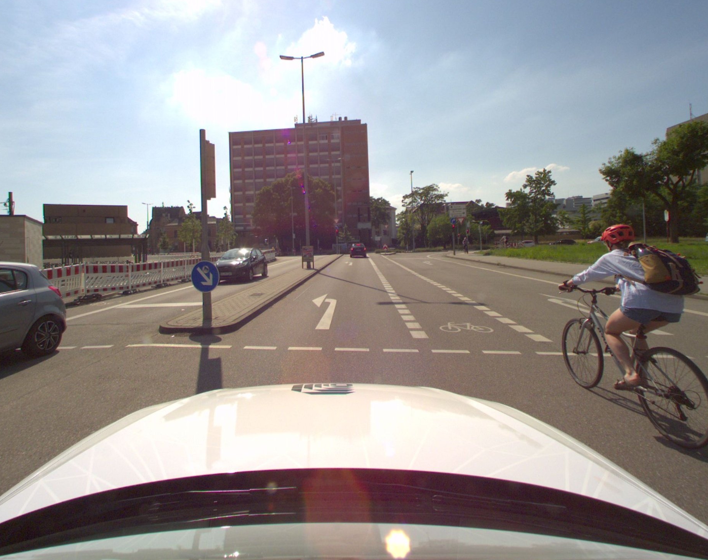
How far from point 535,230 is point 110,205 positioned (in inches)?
2689

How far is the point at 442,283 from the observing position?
14255 millimetres

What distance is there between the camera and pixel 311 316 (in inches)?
308

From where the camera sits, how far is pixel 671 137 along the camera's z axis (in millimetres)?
35047

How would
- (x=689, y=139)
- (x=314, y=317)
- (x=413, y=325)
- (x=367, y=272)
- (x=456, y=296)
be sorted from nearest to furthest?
1. (x=413, y=325)
2. (x=314, y=317)
3. (x=456, y=296)
4. (x=367, y=272)
5. (x=689, y=139)

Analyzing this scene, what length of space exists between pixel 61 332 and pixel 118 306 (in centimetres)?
479

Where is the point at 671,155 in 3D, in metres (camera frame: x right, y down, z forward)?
(27.62, -10.92, 34.78)

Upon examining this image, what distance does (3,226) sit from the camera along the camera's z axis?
38.8 ft

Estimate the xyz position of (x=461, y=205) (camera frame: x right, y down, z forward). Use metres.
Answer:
(10.89, -7.61, 39.22)

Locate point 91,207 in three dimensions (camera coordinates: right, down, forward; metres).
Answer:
(-32.93, -8.82, 43.18)

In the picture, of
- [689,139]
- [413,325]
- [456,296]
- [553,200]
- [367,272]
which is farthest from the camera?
[553,200]

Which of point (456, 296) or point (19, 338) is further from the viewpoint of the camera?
point (456, 296)

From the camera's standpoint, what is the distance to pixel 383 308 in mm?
8821

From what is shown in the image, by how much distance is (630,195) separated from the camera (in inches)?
1480

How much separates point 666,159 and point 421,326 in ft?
132

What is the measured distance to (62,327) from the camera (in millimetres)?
5545

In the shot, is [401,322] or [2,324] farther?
[401,322]

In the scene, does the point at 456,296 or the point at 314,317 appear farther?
the point at 456,296

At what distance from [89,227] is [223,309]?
38027 millimetres

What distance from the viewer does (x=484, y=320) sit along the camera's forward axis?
7609mm

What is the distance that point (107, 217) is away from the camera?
44.5 meters

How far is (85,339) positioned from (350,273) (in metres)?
13.7

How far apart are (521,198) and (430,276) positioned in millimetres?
72475
